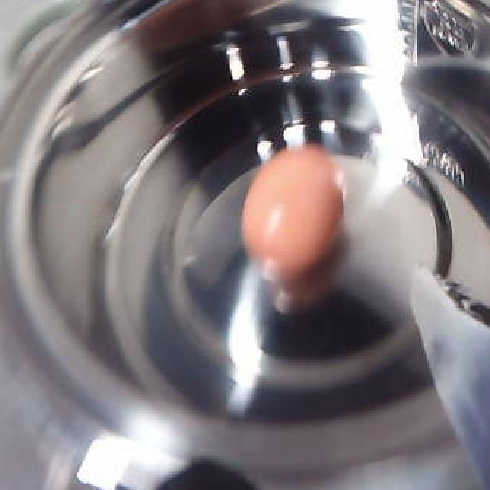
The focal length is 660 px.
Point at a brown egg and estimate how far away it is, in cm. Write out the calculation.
Location: (292, 212)
Edges: (242, 218), (340, 218)
Apparent size = 340 - 242 = 98 px
Real size: about 4.2 cm
Distance = focal length * real size / apparent size = 660 * 4.2 / 98 = 28.3 cm
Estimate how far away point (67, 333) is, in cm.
21.7
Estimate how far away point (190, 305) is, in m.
0.320
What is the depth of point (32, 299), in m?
0.222
